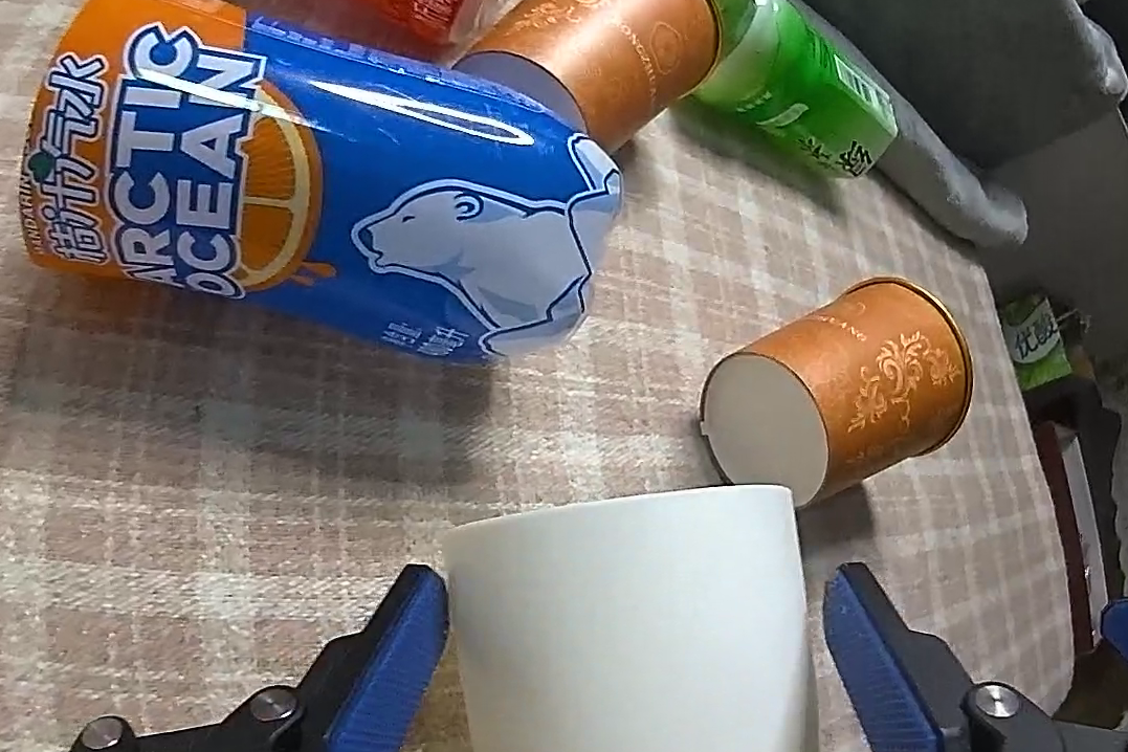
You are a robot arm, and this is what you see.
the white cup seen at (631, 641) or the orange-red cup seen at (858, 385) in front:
the white cup
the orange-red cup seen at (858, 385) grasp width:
54 mm
